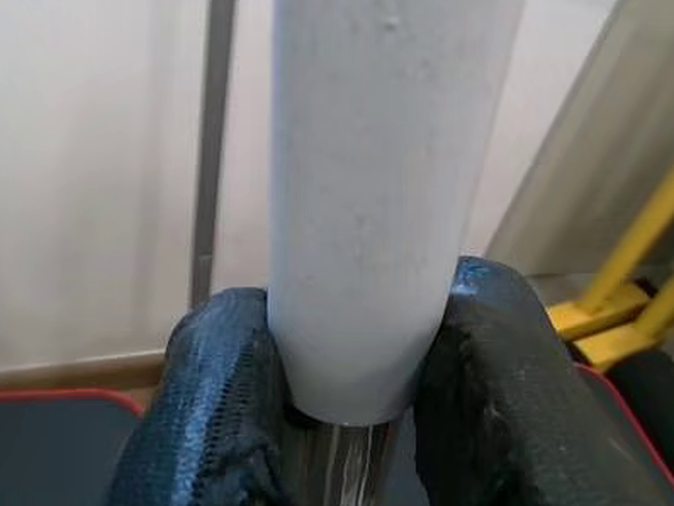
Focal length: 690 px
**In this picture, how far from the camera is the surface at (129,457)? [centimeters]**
6.2 cm.

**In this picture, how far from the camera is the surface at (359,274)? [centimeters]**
7.3 cm.

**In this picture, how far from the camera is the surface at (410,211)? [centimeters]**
6.8 cm.

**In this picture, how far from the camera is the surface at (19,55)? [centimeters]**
53.0 cm.

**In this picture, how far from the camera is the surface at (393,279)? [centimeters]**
7.2 cm.

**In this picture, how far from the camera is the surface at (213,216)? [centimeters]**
60.2 cm.

